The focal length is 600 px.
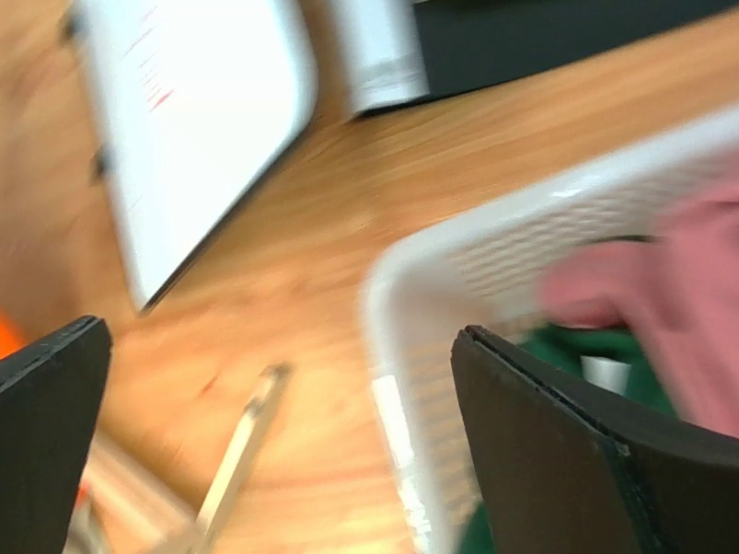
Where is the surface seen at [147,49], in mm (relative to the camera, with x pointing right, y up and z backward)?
(-140, 144, -354)

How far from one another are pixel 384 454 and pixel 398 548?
2.37 inches

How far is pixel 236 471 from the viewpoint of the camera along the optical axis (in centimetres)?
42.4

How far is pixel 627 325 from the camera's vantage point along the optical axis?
28.5 cm

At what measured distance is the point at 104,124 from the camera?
0.447m

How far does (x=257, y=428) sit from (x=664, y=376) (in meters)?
0.270

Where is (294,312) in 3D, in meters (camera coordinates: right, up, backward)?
(-0.057, -0.026, -0.440)

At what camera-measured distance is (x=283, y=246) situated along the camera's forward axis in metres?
0.447

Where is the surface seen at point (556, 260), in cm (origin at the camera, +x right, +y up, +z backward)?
(9.5, 0.9, -32.5)

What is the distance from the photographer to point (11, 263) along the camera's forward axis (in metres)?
0.541

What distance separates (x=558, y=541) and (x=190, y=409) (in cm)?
40.7

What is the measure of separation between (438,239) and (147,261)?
218mm

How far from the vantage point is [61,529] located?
0.112 meters

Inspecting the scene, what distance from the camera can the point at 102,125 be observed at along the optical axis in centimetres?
45.2

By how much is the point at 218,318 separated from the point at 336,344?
102mm

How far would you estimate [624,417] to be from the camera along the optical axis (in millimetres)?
92

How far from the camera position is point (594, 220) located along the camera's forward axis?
307 mm

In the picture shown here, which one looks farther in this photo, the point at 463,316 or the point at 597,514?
the point at 463,316

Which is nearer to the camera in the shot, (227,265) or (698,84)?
(698,84)

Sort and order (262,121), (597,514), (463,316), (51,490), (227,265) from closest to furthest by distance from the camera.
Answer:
(597,514), (51,490), (262,121), (463,316), (227,265)

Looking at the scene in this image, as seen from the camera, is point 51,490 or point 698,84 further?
point 698,84

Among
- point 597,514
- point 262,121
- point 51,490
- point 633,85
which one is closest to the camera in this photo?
point 597,514

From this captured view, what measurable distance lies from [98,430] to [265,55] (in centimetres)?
38.3
